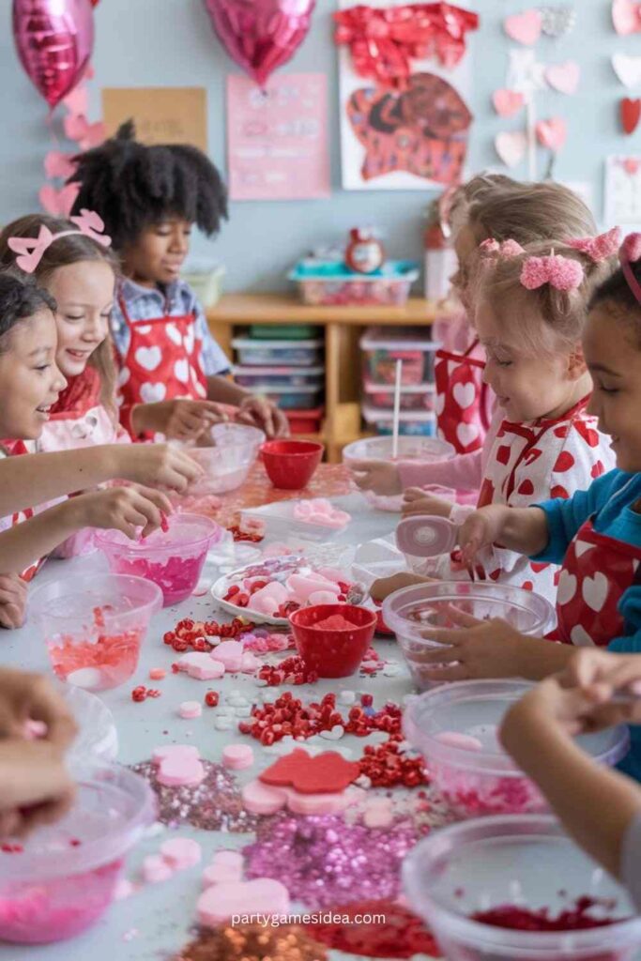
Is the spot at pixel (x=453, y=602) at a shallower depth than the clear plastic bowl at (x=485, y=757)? no
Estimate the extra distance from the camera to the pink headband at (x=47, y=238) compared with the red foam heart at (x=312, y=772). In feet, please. Something like 2.6 feet.
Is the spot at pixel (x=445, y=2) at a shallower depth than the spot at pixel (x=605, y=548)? no
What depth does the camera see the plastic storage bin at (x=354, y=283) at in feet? Estimated at 13.7 feet.
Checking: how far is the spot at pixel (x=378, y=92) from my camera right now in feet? It's 13.9 feet away.
